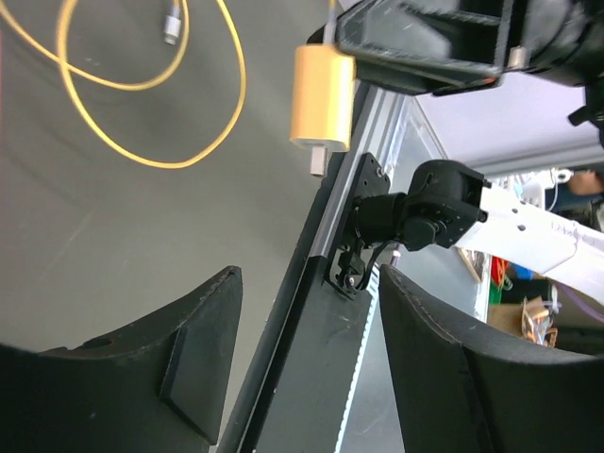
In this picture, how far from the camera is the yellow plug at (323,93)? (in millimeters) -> 166
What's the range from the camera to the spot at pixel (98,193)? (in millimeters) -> 248
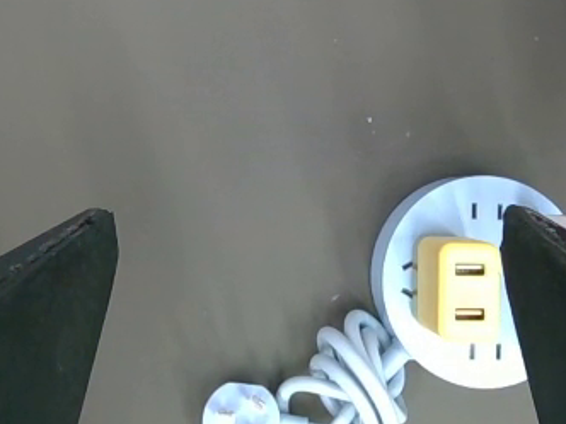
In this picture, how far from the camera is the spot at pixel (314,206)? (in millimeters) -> 343
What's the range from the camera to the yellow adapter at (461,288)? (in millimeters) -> 270
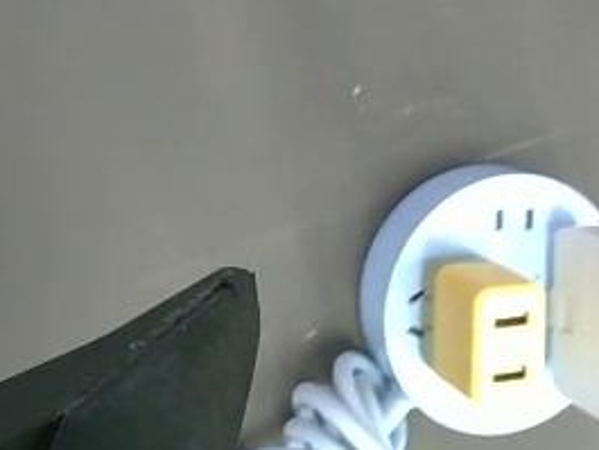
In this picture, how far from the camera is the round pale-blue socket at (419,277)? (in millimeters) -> 313
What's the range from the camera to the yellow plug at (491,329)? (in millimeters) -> 275
